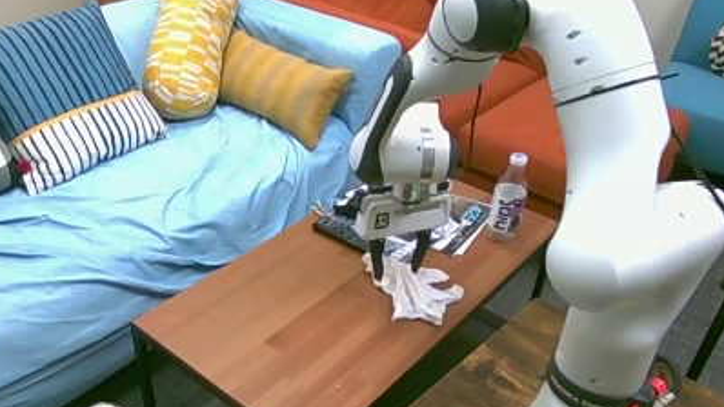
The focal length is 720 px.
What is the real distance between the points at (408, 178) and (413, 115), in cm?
12.4
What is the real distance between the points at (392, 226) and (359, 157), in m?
0.203
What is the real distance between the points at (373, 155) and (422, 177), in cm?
10.0
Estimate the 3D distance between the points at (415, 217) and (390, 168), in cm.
20.8
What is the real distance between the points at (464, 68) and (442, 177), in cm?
24.3
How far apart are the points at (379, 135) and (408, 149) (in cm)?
7.2
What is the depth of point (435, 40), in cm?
102.2
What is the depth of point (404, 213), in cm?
135.5
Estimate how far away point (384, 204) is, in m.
1.323
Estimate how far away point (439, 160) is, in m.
1.195
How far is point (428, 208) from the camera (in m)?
1.377
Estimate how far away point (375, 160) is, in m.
1.178
